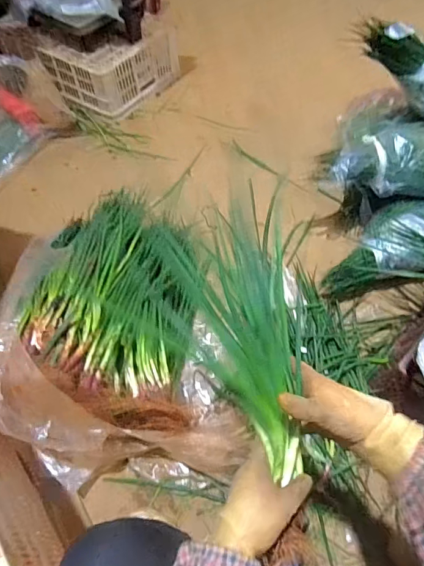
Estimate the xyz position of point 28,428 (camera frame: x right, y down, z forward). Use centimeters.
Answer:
(-30.4, 24.2, 65.5)

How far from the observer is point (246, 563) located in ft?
1.103

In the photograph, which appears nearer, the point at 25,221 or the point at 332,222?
the point at 332,222

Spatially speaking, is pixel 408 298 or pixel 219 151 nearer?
pixel 408 298

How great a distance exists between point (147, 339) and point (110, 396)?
0.129 metres

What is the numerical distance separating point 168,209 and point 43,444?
0.716 meters

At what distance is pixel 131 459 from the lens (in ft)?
2.625

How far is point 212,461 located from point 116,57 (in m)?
1.278

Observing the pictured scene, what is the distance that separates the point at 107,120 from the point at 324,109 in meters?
0.784

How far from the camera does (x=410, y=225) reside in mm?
858

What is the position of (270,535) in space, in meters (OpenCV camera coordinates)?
(0.054, 0.233, 0.359)

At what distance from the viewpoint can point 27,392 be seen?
655 mm

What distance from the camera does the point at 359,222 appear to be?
107.5 cm

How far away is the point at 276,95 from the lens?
154.8 centimetres

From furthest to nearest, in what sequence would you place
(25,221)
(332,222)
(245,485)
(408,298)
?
(25,221), (332,222), (408,298), (245,485)

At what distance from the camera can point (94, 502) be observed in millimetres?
772

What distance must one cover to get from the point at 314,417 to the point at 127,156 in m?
1.143

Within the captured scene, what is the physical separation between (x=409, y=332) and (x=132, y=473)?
27.38 inches

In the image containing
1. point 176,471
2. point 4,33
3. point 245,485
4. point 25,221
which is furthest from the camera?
point 4,33

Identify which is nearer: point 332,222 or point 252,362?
point 252,362

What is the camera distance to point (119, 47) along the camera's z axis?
137.4 centimetres

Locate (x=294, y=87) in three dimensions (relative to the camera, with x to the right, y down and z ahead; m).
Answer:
(0.314, -0.743, 1.570)

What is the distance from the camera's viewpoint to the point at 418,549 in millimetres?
320
